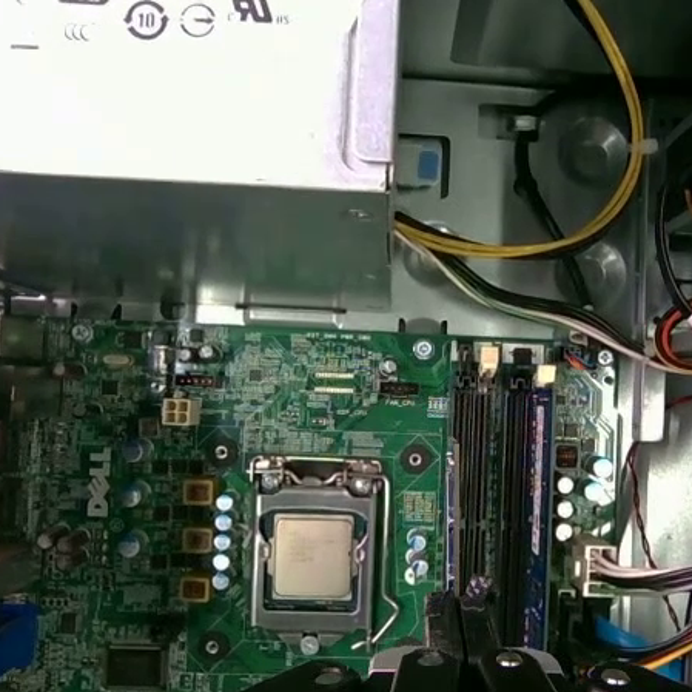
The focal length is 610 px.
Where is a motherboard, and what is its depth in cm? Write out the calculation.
Pixel: (248, 500)
Edges: (23, 528), (568, 542)
Size in pixels = sqrt((568 - 23)^2 + (542 - 528)^2) = 545 px
Physical size ≈ 21.1 cm
Distance = focal length * physical size / size in pixels = 610 * 21.1 / 545 = 23.6 cm
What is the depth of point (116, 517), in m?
0.234
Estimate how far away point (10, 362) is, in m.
0.209
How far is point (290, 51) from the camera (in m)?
0.100
